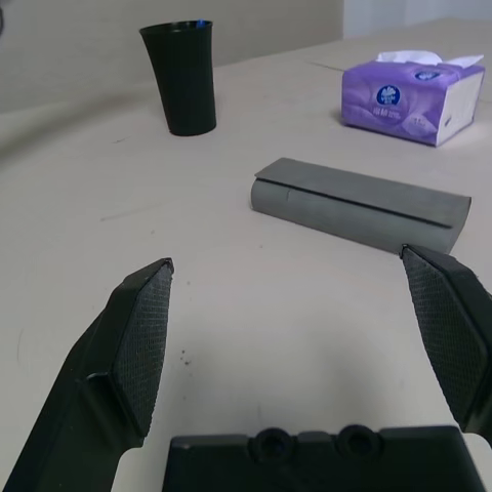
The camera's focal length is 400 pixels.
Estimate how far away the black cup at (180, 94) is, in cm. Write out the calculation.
True span ≈ 12.8 cm
Opposite edges: (175, 23), (184, 135)
Span in pixels = √((184 - 175)² + (135 - 23)²) = 112 px
Distance from the camera = focal length × true span / span in pixels = 400 × 12.8 / 112 = 45.7 cm
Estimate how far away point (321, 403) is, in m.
0.192
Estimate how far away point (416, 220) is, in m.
0.261
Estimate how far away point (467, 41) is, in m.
0.797
